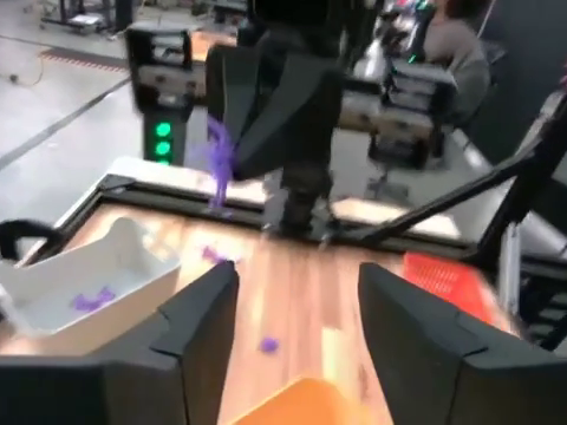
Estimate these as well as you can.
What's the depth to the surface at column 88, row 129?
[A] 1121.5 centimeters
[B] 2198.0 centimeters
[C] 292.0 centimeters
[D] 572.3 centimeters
C
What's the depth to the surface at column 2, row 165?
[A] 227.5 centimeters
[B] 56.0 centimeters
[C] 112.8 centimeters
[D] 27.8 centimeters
A
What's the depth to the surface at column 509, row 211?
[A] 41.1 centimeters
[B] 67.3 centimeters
B
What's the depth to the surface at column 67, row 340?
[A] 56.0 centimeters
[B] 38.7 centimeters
B
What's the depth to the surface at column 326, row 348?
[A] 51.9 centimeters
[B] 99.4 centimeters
A
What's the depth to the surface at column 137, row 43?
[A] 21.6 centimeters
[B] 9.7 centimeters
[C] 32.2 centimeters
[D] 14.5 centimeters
A
